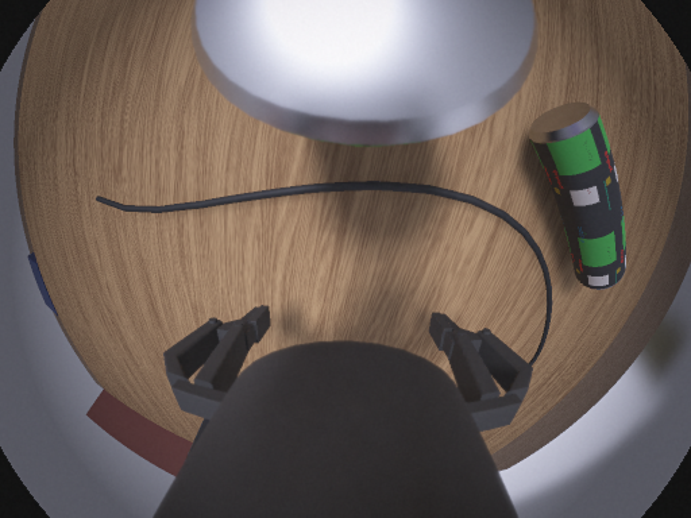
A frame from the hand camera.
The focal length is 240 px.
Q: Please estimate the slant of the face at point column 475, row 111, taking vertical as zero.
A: ~45°
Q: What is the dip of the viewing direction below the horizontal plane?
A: ~64°
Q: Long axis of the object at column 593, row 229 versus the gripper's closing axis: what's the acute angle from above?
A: ~47°
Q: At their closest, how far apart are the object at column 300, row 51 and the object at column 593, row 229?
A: ~66 millimeters
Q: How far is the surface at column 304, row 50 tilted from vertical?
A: ~90°
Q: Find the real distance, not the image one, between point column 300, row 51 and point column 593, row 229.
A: ~178 millimeters
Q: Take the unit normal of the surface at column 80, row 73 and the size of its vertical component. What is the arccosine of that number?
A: ~0°
